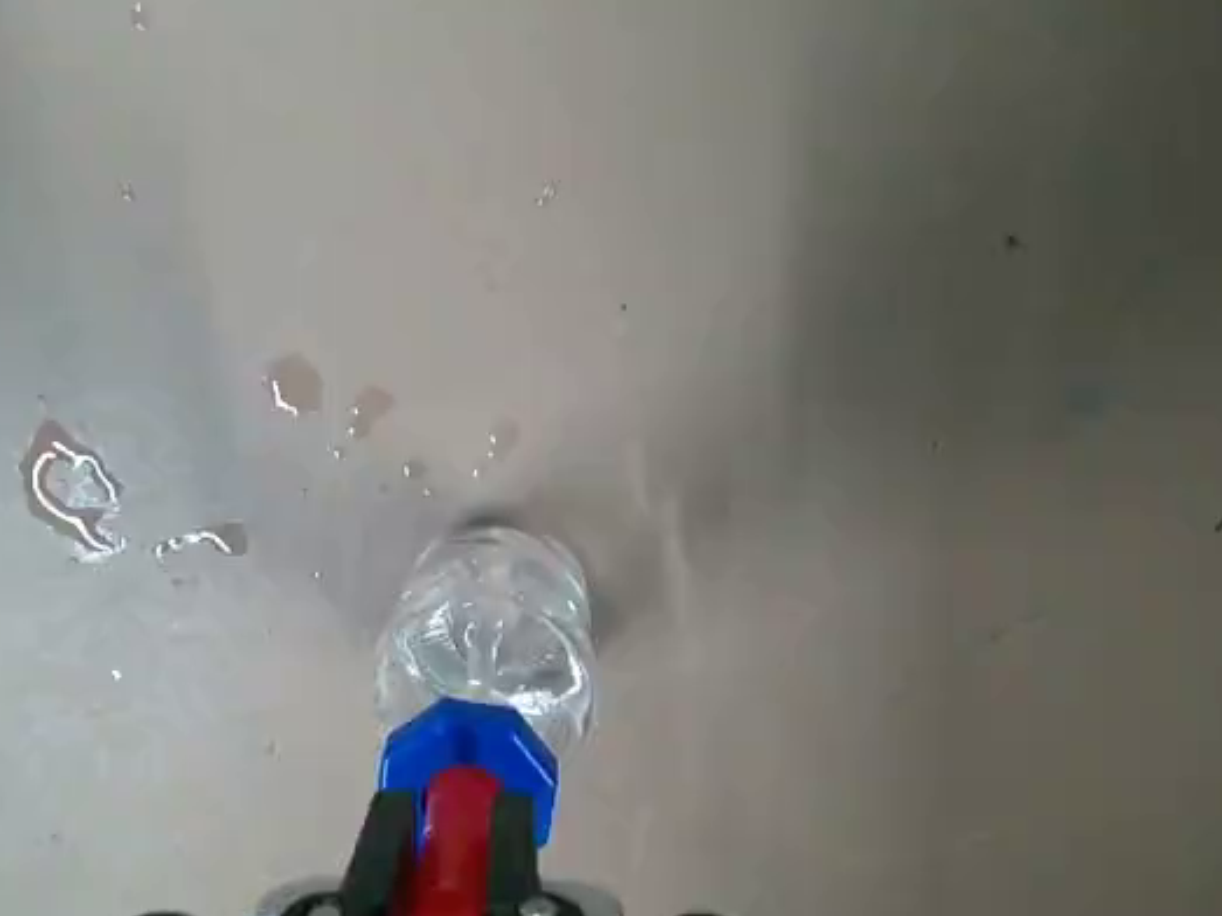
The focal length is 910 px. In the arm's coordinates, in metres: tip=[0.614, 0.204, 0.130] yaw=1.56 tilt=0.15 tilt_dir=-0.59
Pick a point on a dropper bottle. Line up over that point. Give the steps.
Dropper bottle: at (489, 634)
Going straight down, the gripper lands at: (458, 837)
Gap right in the picture ≈ -0.001 m
Gap up in the picture ≈ 0.012 m
Picture right, in the arm's axes = (cos(yaw), sin(yaw)) = (cos(1.56), sin(1.56)) = (0.011, 1.000)
Picture up, in the arm's axes = (-sin(yaw), cos(yaw)) = (-1.000, 0.011)
Move = gap right × picture right + gap up × picture up = -0.001 × (0.011, 1.000) + 0.012 × (-1.000, 0.011) = (-0.012, -0.001) m
Target = tip + move = (0.614, 0.204) + (-0.012, -0.001) = (0.602, 0.203) m
Distance to move = √((-0.012)² + (-0.001)²) = 0.012 m
Already lined up (within 0.02 m)? 0.012 < 0.02, so yes
